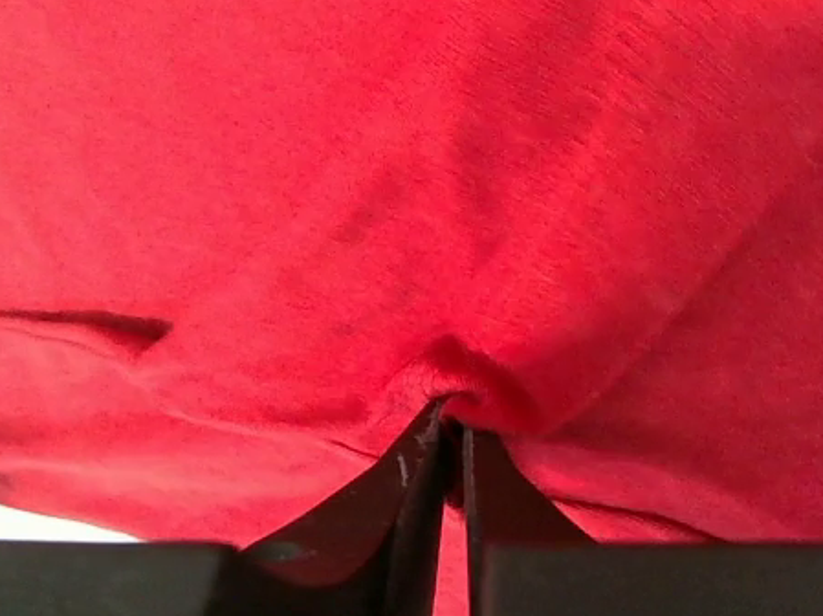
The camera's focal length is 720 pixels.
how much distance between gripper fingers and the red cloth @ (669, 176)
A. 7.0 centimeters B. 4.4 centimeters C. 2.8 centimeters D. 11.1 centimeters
A. 7.0 centimeters
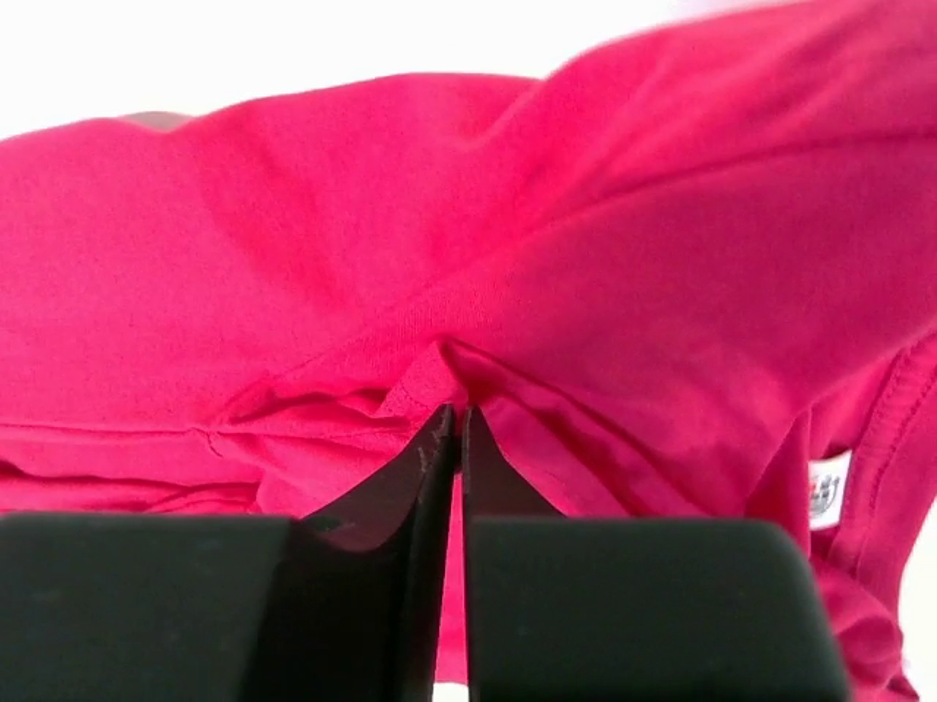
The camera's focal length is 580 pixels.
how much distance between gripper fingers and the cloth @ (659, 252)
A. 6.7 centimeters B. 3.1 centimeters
A. 6.7 centimeters
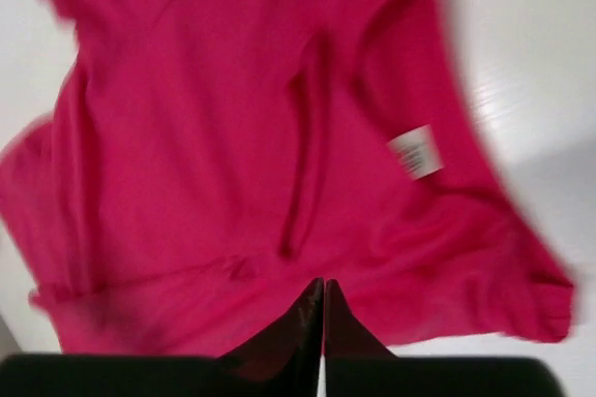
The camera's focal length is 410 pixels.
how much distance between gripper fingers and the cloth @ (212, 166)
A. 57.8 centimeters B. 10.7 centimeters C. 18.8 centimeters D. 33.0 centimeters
C. 18.8 centimeters
